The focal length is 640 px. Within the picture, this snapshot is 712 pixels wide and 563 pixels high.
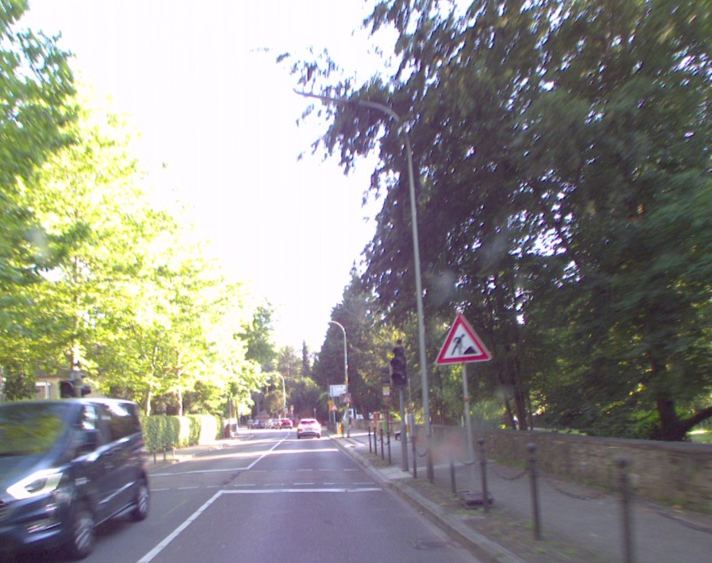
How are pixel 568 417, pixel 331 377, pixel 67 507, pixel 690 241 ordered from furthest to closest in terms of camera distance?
pixel 331 377 → pixel 568 417 → pixel 690 241 → pixel 67 507

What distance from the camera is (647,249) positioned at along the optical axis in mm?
14068

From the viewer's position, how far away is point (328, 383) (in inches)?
3004

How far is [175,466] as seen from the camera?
23463 mm

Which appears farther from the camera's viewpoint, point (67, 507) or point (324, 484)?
point (324, 484)

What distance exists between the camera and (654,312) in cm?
1251

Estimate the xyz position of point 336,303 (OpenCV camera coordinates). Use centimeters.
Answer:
(-259, 284, 7718)

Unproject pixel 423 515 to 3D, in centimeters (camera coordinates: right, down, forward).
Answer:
(105, 363, 968)

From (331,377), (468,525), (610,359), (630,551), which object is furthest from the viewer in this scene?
(331,377)

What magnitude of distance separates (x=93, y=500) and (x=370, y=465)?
518 inches

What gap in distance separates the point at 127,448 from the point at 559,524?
20.1 ft

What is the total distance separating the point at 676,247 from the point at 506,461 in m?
6.02

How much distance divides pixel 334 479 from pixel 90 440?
29.6 feet

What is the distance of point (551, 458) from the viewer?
1299 centimetres

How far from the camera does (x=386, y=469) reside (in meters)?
18.0

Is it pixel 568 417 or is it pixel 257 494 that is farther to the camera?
pixel 568 417

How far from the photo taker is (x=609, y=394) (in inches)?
593

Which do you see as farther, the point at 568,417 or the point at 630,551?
the point at 568,417

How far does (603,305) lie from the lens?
13.6m

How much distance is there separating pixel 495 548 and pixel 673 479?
335 cm

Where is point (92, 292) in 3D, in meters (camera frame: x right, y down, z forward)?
(-11.22, 0.44, 26.48)

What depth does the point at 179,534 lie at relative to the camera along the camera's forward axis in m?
8.17

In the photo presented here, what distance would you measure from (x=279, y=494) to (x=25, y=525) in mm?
6843
